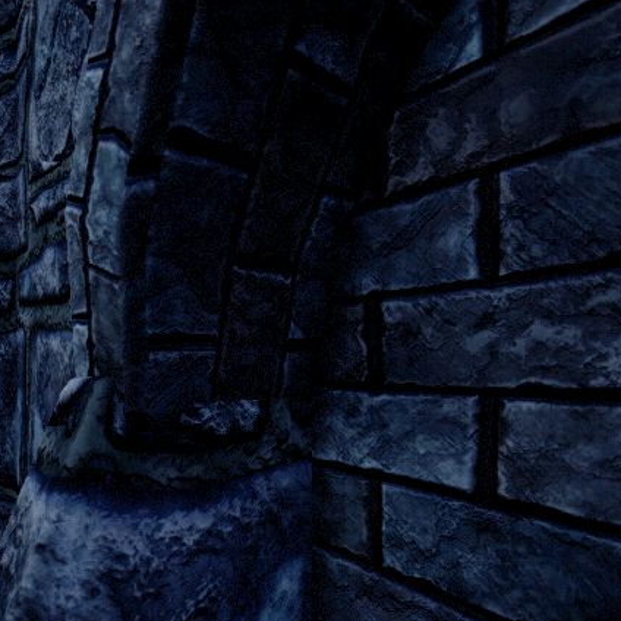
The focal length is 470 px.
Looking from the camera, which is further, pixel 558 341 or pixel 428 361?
pixel 428 361

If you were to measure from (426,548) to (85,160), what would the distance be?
0.97 m

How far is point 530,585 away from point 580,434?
257 mm

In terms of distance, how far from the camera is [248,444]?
0.96m

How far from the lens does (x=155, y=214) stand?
2.54 ft

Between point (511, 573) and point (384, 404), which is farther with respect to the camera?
point (384, 404)

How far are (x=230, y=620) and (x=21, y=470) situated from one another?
3.69 feet

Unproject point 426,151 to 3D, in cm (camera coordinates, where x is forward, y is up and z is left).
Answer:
(94, 29, -21)

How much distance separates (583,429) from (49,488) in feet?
2.92

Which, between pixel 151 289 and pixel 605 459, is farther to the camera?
pixel 151 289

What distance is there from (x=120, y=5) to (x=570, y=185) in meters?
0.75

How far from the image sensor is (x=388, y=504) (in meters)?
0.93

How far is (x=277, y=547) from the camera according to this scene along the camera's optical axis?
99cm

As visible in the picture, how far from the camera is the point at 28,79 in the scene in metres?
1.65

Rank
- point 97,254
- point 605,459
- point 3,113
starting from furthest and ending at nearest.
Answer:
1. point 3,113
2. point 97,254
3. point 605,459

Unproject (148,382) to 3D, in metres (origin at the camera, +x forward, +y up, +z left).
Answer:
(0.81, -0.13, 0.29)

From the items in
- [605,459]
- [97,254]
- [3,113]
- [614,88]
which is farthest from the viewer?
[3,113]

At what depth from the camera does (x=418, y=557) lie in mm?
868

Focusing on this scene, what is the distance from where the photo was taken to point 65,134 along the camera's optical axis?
132 centimetres

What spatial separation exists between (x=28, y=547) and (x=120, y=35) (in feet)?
2.87

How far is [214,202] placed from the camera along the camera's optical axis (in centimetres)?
83

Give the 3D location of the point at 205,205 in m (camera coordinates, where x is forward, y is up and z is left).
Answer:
(0.82, 0.18, 0.18)

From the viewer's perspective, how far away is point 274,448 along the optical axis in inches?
39.8
